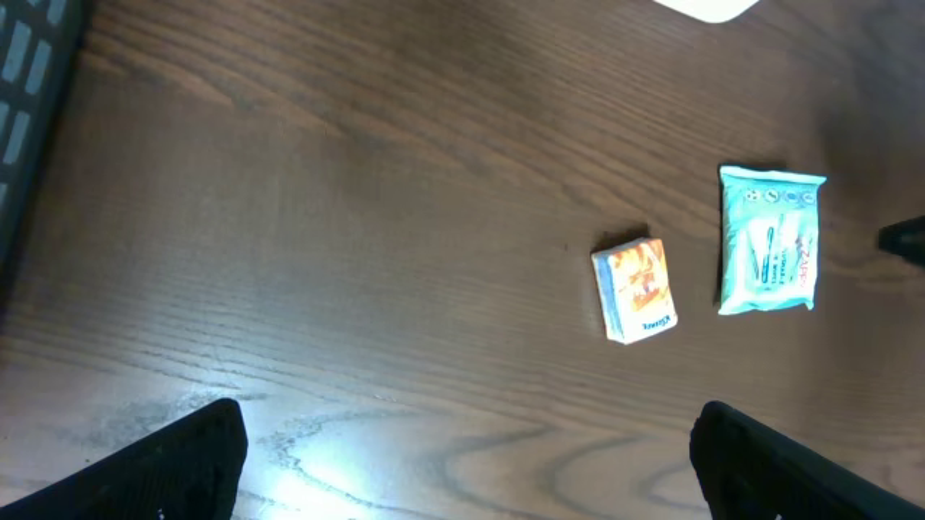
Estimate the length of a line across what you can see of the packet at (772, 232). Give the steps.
Physical span ~ 12.8 cm
Opposite edges: (771, 310), (773, 171)
Span in pixels = sqrt((773 - 771)**2 + (310 - 171)**2) = 139 px
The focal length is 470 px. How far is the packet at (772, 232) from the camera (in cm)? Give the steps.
Distance = focal length * physical span / span in pixels = 470 * 12.8 / 139 = 43.3 cm
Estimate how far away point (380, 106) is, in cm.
32.8
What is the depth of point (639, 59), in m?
0.391
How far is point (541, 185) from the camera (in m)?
0.368
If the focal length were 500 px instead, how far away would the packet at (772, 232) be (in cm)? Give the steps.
Distance = focal length * physical span / span in pixels = 500 * 12.8 / 139 = 46.0 cm
